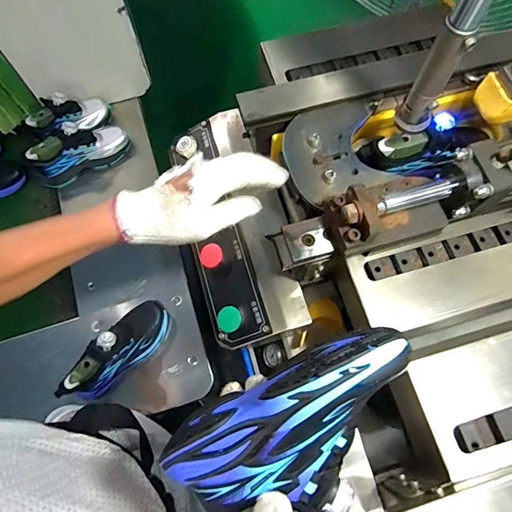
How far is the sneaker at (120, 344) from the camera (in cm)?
73.4
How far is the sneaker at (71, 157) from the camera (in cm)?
88.8
